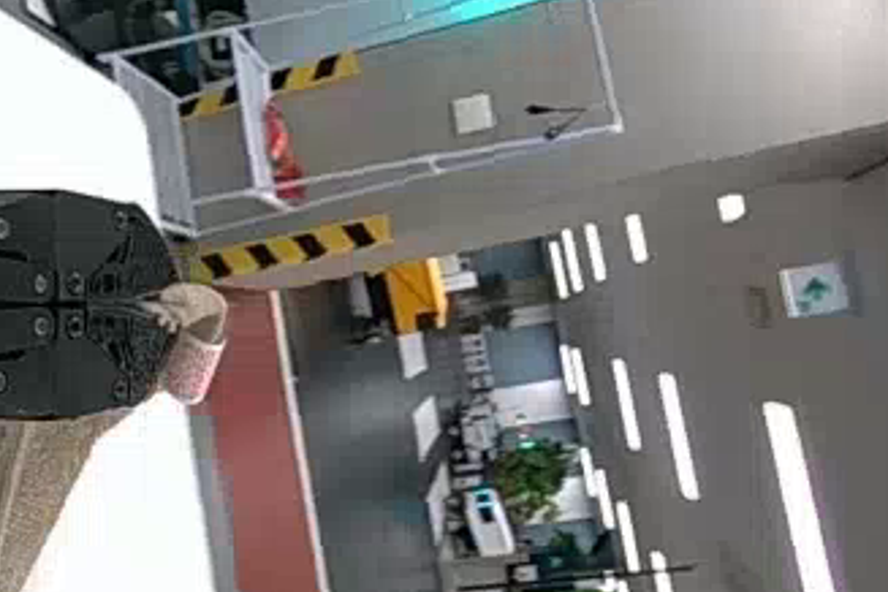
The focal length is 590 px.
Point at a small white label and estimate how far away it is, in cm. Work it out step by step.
Position in the image: (816, 294)
Opposite edges: (811, 267), (819, 313)
Apparent size = √((819 - 811)² + (313 - 267)²) = 47 px
Actual size ≈ 20.7 cm
Depth = focal length × actual size / apparent size = 590 × 20.7 / 47 = 259.9 cm
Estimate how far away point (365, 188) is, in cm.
200.1
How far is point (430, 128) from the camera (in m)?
2.069
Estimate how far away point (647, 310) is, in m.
6.294
